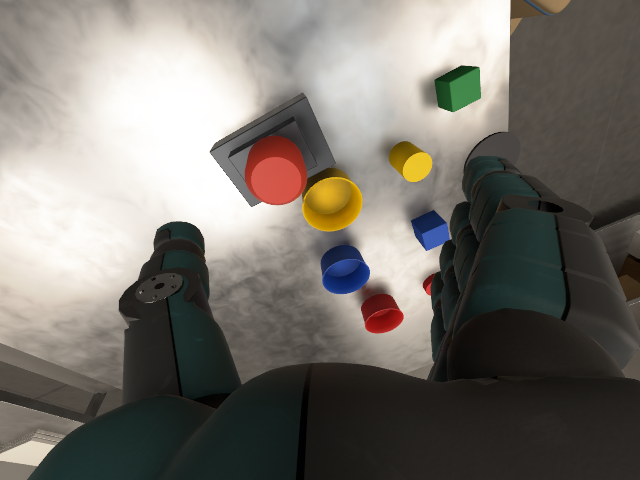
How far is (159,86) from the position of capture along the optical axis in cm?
39.6

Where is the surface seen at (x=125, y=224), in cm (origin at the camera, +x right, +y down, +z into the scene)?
(-39.7, -3.2, 52.2)

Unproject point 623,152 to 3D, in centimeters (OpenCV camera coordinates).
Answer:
(196.9, -56.8, 165.8)

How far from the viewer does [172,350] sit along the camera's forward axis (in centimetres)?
8.4

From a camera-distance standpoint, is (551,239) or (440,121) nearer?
(551,239)

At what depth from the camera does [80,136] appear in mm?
420

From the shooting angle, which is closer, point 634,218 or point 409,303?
point 409,303

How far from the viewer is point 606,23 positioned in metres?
1.203

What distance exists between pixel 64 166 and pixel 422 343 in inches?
44.98

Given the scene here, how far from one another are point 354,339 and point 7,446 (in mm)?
1916

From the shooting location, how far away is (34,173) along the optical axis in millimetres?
442

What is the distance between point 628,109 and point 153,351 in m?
2.447

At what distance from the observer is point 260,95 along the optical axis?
424 millimetres

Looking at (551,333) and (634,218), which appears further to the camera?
(634,218)

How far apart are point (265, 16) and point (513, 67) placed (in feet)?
4.782

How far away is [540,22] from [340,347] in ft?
5.499

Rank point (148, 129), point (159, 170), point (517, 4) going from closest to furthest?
point (148, 129), point (159, 170), point (517, 4)

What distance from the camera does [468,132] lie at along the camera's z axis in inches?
20.32

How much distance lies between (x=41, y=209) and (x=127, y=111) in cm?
27.0

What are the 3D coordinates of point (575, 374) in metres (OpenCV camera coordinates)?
(0.038, 0.020, 0.038)

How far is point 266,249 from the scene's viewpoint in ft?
2.014

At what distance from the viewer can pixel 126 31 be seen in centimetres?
35.4

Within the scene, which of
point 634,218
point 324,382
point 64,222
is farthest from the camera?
point 634,218
